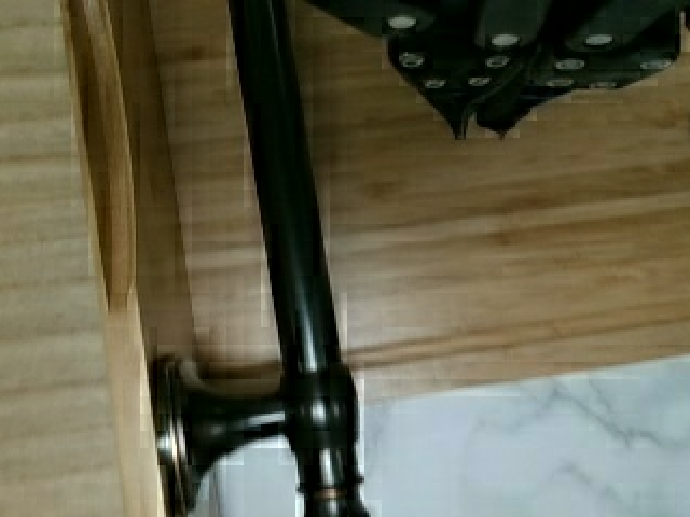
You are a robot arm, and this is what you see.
How far away does the handle at (285, 216) sit from the point where this was shot? No need to be exact. 10 inches.
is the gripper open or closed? it looks closed or nearly closed, with its finger tips close together.
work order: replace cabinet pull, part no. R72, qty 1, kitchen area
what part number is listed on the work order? the part number is R72.
Based on this photo, what's the distance between point (152, 143) and point (341, 52)? No need to be exact. 4 inches.
hey which is further back, point (423, 201) or point (132, 149) Point (423, 201).
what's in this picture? a close-up of a dark, shiny bar handle mounted on a light wooden panel, with black gripper fingers at the top and a white marbled surface at the bottom right.
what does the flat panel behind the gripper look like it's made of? it looks like it's made of wood.
